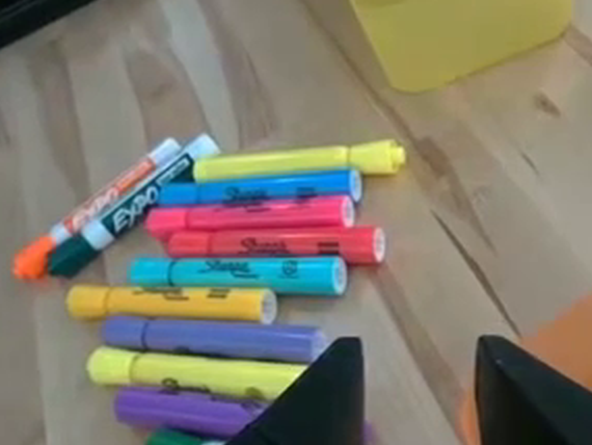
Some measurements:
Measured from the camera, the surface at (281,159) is 38.5 centimeters away.
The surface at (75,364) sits 37.0 centimeters from the camera.
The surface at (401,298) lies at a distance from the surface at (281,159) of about 11.4 centimeters.
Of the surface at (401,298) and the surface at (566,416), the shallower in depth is the surface at (566,416).
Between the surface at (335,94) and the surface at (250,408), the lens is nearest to the surface at (250,408).
